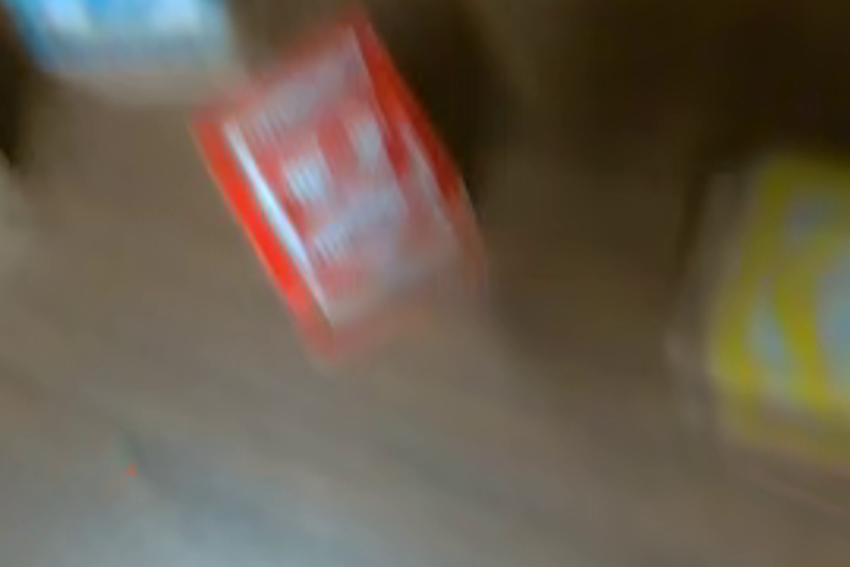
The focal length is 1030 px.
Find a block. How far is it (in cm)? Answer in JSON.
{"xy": [332, 171], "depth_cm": 14.1}
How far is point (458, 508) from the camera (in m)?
0.177
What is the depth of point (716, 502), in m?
0.171
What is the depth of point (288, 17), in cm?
16.9
